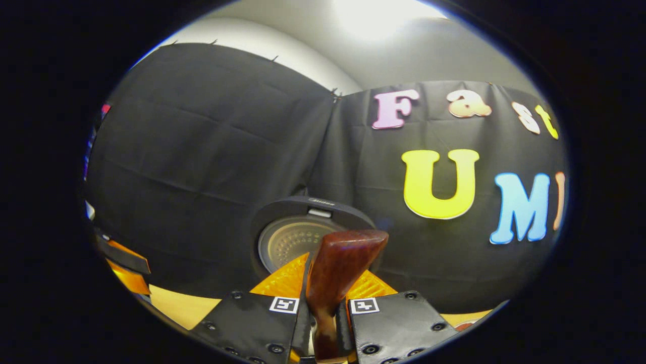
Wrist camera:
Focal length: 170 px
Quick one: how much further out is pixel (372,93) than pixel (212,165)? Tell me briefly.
Around 9.4 inches, I think.
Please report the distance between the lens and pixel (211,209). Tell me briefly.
It's 24.9 inches away.
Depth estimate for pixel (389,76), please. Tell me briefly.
That's 61.2 inches.
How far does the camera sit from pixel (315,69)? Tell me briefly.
The depth is 54.1 inches.
